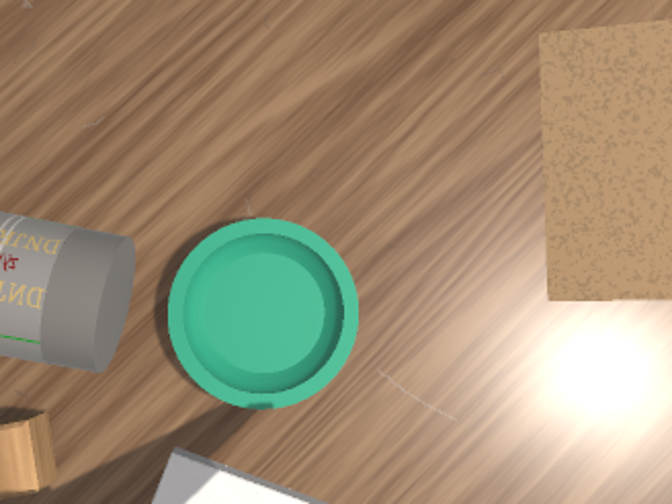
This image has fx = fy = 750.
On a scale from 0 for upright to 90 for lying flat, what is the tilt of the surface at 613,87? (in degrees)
70°.
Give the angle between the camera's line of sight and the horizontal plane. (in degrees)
84°.
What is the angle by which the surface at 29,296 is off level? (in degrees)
4°.
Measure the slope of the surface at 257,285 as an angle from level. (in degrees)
0°.
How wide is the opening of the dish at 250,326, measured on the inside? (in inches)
2.1 inches.
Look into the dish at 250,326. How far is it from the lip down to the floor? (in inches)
0.3 inches.
